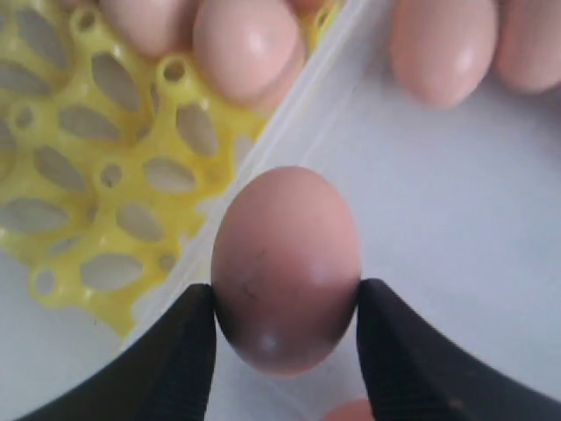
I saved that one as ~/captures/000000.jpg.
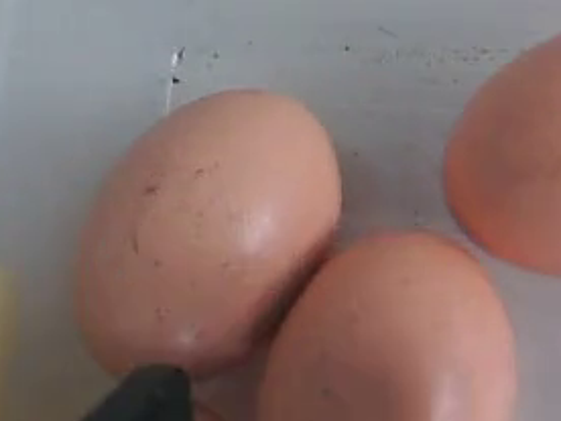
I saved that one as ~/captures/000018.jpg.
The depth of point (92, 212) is 18.1 centimetres.
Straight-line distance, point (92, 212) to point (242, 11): 5.0 centimetres.
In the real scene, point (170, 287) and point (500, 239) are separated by 5.6 centimetres, point to point.
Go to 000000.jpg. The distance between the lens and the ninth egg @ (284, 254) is 10.4 centimetres.
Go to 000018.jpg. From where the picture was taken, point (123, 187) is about 17.6 centimetres away.
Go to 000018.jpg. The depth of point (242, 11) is 19.9 centimetres.
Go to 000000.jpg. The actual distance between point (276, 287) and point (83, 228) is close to 14.1 centimetres.
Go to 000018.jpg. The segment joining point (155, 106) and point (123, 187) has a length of 5.3 centimetres.
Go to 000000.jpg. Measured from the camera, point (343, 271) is 10.8 centimetres away.
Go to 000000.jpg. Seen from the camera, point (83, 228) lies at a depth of 20.9 centimetres.
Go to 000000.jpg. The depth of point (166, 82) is 18.1 centimetres.
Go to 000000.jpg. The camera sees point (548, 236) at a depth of 19.9 centimetres.
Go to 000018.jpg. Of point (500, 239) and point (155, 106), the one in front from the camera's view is point (500, 239).
